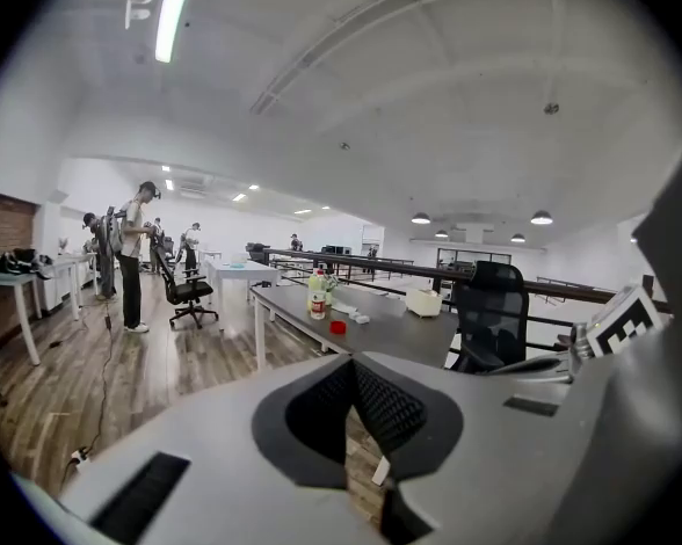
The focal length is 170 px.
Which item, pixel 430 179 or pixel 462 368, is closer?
pixel 462 368

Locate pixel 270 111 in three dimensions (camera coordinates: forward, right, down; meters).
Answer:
(2.070, -1.131, -2.543)

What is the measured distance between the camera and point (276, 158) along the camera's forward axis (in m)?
2.447

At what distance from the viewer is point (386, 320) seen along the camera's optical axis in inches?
33.32

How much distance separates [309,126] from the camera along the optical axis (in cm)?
248.9

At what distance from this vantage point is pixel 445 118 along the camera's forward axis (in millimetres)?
1928

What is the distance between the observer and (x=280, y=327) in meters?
2.135

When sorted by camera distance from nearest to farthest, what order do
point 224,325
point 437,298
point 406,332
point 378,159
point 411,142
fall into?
1. point 406,332
2. point 437,298
3. point 224,325
4. point 411,142
5. point 378,159

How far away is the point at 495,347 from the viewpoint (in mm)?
716

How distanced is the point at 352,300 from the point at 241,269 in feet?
4.745

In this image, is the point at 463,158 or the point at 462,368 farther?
the point at 463,158

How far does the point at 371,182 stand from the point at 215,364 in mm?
4389

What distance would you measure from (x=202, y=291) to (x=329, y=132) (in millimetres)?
3219

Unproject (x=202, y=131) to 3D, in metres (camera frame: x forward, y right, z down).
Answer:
(1.601, -1.889, -1.888)

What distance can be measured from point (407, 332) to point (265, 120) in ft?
10.904

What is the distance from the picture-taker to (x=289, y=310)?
87.5cm

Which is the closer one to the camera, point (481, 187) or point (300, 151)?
point (300, 151)

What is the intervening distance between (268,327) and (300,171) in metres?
2.609

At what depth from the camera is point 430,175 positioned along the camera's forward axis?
134.65 inches

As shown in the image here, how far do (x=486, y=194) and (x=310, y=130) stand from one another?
4452mm

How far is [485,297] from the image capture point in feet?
2.691

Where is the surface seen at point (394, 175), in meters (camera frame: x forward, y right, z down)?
(3.620, 1.238, -2.234)

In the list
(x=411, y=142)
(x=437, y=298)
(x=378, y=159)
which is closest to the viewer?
(x=437, y=298)
